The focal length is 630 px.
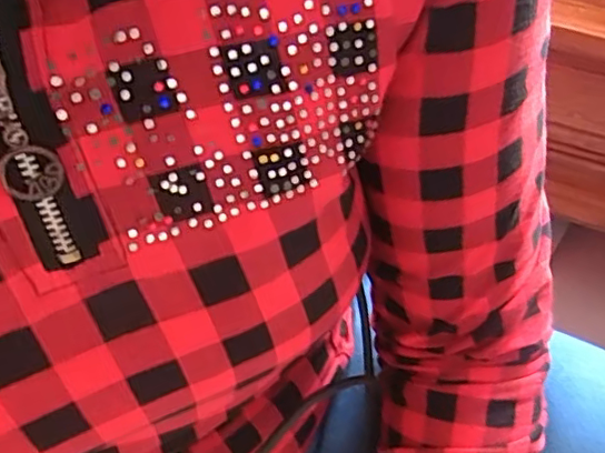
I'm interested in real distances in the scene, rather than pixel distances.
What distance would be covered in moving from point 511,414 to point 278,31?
211 mm

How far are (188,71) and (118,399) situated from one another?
106 millimetres

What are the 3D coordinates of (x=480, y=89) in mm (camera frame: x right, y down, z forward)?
(64, -47, 220)

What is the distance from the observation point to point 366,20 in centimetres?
19.2

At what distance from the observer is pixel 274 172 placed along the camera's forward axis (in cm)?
20.2

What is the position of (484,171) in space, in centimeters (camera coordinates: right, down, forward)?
(7.2, -2.1, 24.2)

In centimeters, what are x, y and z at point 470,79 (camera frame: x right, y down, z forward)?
(5.9, -5.0, 21.7)

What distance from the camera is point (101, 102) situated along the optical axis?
0.18 meters

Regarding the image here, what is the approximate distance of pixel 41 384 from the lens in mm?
202

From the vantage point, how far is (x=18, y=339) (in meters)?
0.20

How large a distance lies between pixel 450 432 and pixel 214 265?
160 mm

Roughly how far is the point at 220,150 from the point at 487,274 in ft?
0.44

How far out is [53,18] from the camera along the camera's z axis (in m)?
0.17

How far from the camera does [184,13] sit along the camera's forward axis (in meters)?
0.18

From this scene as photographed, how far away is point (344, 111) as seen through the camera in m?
0.20

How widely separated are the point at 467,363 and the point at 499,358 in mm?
16

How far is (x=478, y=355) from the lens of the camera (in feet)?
0.96
